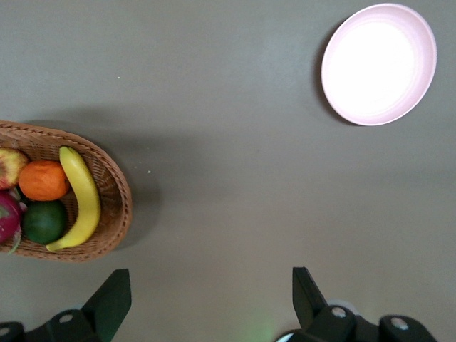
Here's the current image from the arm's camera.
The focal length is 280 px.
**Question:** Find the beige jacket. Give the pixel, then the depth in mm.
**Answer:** Not in view.

**Question:** Which way is the dark green fruit at <44, 221> from the fingertips, left or right, and how far in mm?
**Answer:** Left: 310 millimeters.

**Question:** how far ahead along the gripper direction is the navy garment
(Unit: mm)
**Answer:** Not in the image.

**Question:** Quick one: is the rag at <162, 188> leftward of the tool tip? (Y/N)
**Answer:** Not in frame.

